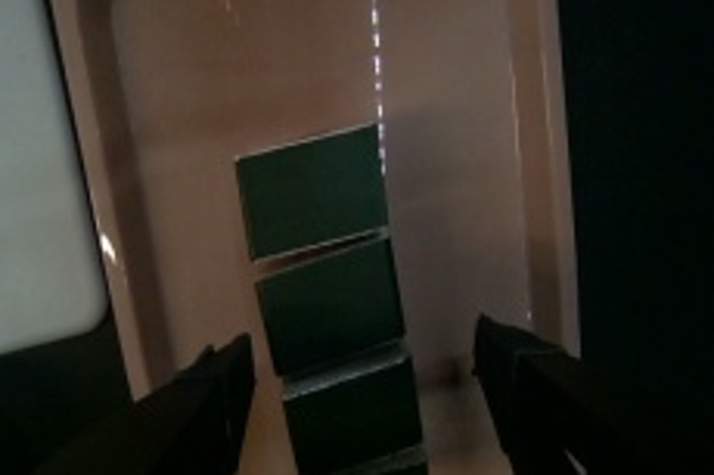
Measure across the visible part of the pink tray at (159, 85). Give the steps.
Actual span: about 15.7 cm
Opposite edges: (116, 304), (571, 270)
Span in pixels = sqrt((571 - 116)^2 + (304 - 270)^2) = 456 px
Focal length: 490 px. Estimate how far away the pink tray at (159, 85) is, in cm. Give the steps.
Distance from the camera = focal length * actual span / span in pixels = 490 * 15.7 / 456 = 16.9 cm
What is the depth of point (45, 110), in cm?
15.6
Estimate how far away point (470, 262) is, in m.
0.176
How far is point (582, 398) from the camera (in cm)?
9.4
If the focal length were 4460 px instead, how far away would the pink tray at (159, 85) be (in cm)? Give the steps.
Distance from the camera = focal length * actual span / span in pixels = 4460 * 15.7 / 456 = 153.6 cm
